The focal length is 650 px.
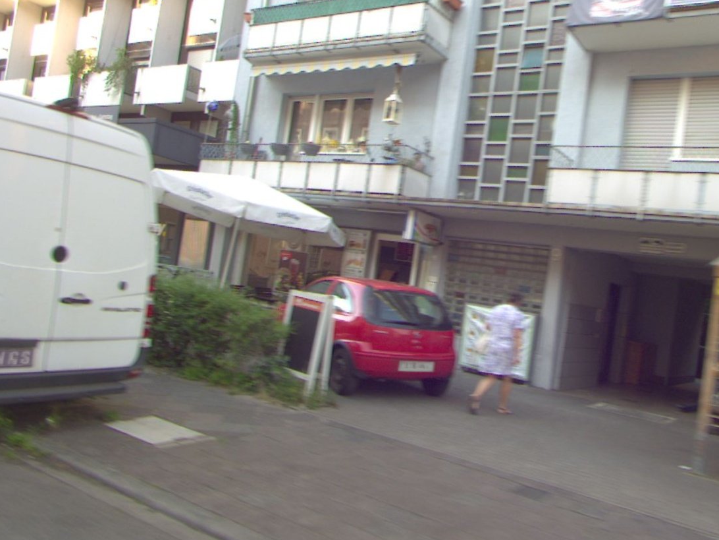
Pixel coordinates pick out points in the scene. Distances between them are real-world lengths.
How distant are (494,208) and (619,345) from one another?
18.2 ft

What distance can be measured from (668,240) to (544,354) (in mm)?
2753

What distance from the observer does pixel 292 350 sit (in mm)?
7716

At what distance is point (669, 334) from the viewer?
564 inches

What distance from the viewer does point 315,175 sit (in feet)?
42.0

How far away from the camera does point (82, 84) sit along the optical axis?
98.9 feet

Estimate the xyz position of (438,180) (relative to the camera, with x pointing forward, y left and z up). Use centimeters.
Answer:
(1202, -147, 160)

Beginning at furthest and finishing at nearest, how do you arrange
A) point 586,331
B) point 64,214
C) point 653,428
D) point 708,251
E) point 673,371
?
point 673,371 > point 586,331 > point 708,251 > point 653,428 > point 64,214

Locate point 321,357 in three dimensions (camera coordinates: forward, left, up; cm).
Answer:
(750, 41, -95)

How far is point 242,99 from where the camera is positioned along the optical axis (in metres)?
15.8

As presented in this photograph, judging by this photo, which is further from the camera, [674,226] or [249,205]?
[249,205]

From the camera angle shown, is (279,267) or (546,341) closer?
(546,341)

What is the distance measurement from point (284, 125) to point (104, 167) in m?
9.64

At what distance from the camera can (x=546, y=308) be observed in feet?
35.2

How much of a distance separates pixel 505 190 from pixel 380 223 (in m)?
2.79

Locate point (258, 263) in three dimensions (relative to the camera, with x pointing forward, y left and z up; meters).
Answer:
(16.79, 2.44, 0.16)

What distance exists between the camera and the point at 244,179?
12.0 metres

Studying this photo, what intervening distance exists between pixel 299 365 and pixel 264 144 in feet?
28.5

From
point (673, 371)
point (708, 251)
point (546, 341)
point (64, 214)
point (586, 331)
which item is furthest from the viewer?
point (673, 371)

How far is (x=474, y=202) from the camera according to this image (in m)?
10.4

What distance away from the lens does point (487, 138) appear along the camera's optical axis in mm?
11778

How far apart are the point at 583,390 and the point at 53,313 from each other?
9.07m

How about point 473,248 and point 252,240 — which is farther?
point 252,240
